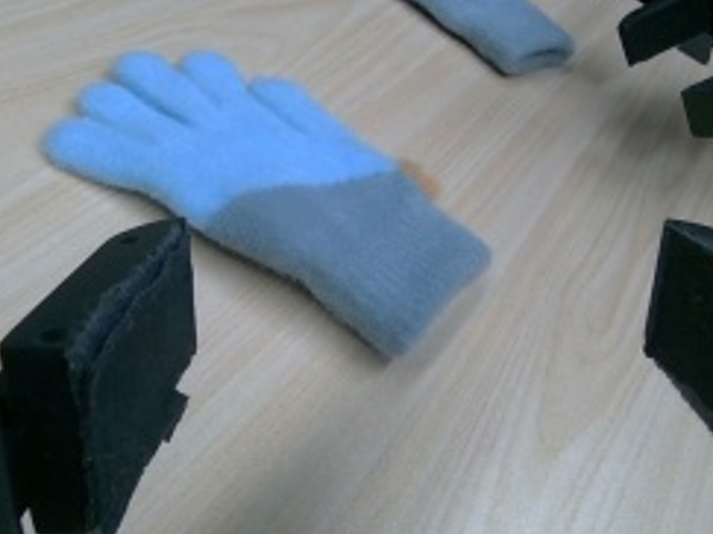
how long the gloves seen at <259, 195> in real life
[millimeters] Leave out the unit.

130

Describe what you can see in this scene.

A blue and grey knitted glove lies flat on a surface with a light wood grain. Part of another grey knitted item shows at the top edge. Black gripper parts frame the view on the left and right.

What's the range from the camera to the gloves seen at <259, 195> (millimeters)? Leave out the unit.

184

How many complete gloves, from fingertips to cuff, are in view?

One

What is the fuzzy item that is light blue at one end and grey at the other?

A knitted glove

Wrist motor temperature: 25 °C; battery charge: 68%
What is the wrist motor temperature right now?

The wrist motor temperature is 25 °C.

